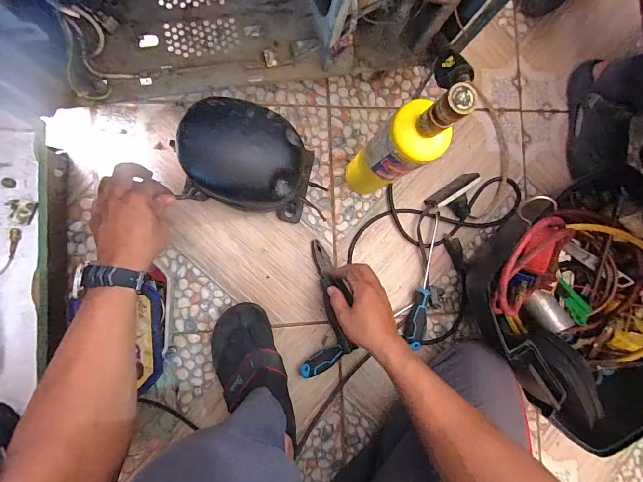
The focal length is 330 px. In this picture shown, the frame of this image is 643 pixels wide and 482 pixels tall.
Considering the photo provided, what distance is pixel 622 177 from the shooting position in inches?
22.30

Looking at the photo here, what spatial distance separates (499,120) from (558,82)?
0.568 feet

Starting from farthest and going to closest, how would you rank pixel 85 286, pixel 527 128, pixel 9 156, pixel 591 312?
pixel 527 128 → pixel 591 312 → pixel 9 156 → pixel 85 286

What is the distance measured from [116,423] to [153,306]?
0.616ft

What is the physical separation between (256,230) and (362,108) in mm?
307

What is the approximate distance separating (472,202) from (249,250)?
1.417ft

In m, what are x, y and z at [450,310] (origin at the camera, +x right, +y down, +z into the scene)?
(0.252, 0.136, 0.642)

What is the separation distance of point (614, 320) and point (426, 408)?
0.434 meters

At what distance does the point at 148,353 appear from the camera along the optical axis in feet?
1.610

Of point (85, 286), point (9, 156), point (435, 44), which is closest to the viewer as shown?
point (85, 286)

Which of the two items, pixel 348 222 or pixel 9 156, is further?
pixel 348 222

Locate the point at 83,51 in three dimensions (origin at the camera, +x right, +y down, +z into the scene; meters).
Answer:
(-0.329, -0.262, 0.455)

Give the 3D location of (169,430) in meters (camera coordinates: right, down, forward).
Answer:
(-0.255, 0.320, 0.555)

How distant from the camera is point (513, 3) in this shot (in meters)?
0.672

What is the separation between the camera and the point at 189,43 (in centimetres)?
48.9

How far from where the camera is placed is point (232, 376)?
0.538 metres

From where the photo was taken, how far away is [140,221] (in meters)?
0.404

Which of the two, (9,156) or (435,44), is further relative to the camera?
(435,44)

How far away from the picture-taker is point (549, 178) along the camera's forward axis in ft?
2.221

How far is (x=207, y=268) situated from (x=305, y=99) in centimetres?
35.9

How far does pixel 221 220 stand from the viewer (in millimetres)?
591

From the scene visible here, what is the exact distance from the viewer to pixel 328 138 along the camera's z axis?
24.33 inches

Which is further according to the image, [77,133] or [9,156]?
[77,133]
